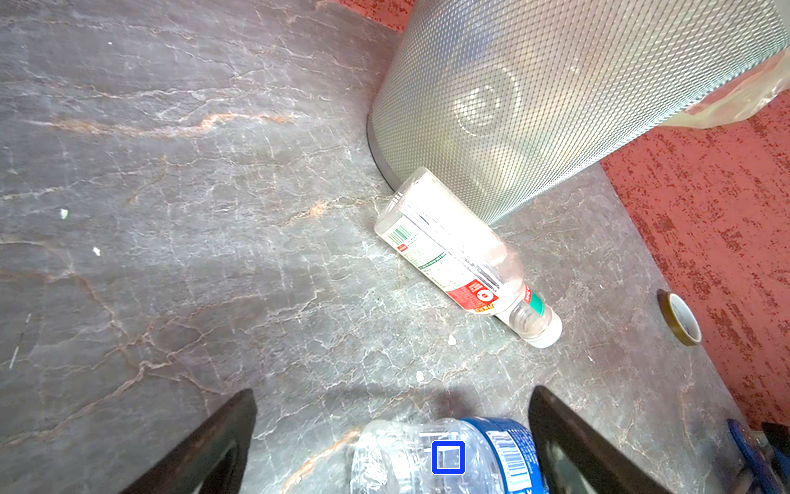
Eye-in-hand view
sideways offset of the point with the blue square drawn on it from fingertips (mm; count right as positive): +37
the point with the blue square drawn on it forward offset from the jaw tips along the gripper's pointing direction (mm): 39
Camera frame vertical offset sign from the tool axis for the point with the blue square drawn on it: down
